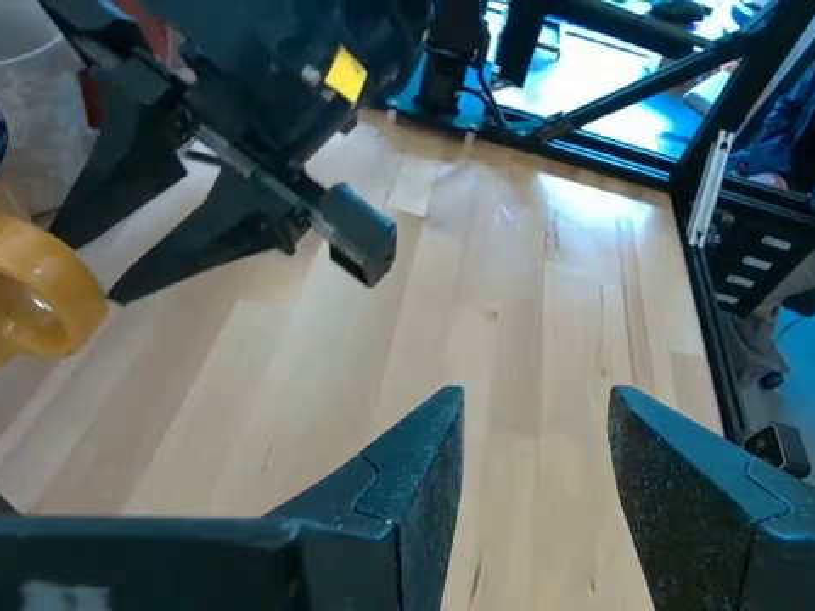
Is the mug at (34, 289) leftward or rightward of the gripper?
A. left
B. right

A. left

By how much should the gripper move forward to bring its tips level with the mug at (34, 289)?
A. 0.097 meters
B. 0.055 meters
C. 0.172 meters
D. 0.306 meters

A. 0.097 meters

